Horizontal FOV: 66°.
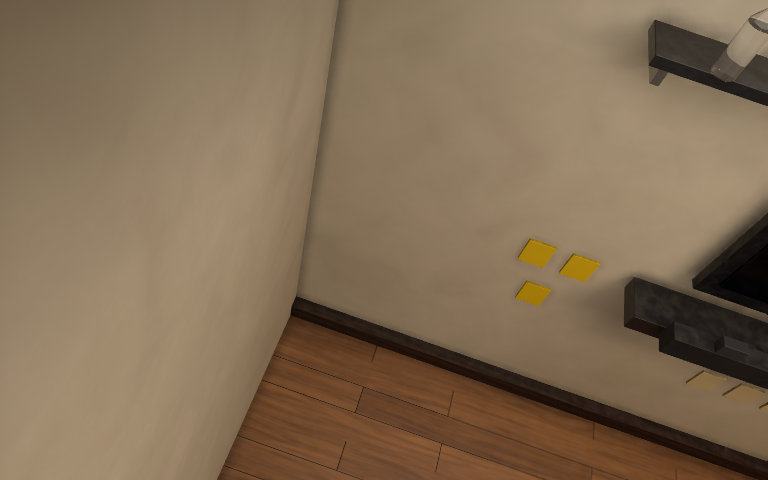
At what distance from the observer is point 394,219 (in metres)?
2.182

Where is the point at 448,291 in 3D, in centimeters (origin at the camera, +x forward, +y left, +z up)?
(243.2, -26.7, -21.4)

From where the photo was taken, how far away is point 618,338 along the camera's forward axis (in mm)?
2358

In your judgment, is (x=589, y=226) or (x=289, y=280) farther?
(x=289, y=280)

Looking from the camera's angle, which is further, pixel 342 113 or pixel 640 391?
pixel 640 391

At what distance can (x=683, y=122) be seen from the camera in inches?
61.60

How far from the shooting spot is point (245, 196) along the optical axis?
1.326 meters

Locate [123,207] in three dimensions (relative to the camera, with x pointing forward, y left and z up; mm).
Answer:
(768, 341, 43)

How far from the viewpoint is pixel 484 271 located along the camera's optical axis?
2.268 meters

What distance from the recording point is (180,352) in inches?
49.02

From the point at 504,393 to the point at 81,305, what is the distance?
236.3 cm

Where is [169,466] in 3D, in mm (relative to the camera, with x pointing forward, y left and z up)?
(1493, 546, -577)

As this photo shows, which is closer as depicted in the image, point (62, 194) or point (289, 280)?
point (62, 194)

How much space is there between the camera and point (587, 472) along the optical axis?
2653 mm

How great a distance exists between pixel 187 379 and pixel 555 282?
4.562ft

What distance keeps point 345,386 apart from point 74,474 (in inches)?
71.34

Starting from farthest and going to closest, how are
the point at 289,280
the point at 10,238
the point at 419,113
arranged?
the point at 289,280 > the point at 419,113 > the point at 10,238

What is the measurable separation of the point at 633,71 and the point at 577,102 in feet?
0.532

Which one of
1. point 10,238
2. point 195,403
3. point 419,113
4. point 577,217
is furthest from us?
point 577,217

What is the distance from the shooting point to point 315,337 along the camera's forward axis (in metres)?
2.786

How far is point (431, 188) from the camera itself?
6.585ft

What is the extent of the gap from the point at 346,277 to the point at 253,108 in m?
1.462

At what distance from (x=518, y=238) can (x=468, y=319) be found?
23.50 inches
